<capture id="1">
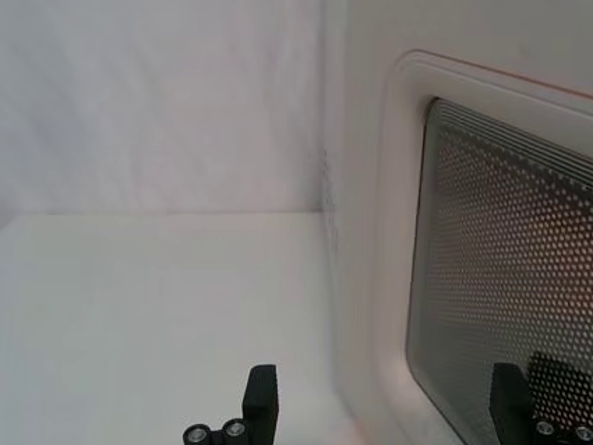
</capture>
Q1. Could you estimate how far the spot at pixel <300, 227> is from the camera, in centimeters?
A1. 55.3 cm

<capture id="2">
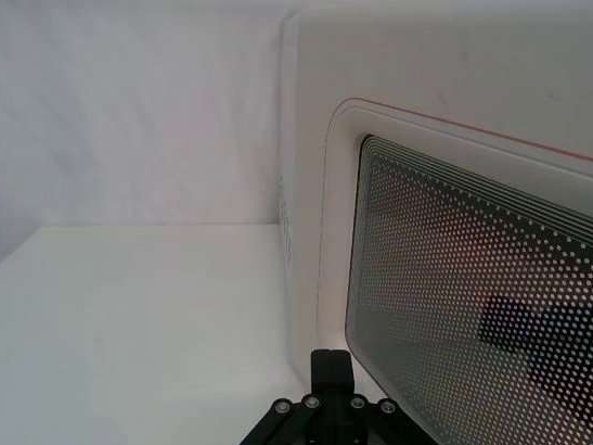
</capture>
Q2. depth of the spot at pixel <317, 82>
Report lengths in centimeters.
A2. 21.7 cm

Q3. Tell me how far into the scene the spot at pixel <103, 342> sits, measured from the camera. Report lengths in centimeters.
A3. 35.7 cm

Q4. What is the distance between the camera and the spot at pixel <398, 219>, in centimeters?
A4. 19.2 cm

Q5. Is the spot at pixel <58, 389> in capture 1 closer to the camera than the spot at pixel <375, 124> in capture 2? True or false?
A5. false

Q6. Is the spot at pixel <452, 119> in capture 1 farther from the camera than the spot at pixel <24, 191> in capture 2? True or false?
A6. false

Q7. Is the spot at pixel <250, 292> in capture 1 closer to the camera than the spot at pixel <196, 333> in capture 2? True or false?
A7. false

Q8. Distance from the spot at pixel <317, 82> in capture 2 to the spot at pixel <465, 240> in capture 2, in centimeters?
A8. 11.1 cm

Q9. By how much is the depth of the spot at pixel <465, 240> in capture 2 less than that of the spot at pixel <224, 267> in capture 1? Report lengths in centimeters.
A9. 32.5 cm

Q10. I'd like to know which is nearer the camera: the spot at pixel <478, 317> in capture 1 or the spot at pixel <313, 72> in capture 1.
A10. the spot at pixel <478, 317> in capture 1

